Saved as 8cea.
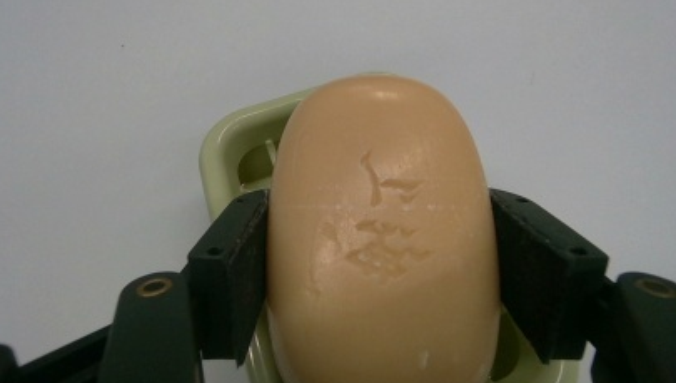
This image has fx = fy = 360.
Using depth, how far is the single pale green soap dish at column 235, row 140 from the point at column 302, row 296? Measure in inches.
3 in
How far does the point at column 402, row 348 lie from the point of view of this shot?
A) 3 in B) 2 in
A
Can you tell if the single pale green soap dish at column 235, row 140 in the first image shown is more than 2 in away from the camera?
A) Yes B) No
A
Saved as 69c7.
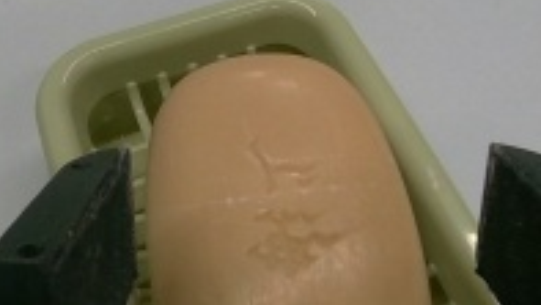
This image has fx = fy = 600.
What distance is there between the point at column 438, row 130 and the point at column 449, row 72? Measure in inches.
1 in
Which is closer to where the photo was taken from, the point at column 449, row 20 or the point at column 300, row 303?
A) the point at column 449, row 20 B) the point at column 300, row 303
B
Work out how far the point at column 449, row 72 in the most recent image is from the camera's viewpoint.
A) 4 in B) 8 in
B
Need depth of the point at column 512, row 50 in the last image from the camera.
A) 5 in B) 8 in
B
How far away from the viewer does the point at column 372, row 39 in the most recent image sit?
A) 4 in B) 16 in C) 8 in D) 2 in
C
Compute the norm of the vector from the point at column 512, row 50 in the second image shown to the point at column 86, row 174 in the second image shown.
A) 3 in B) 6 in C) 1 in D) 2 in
B
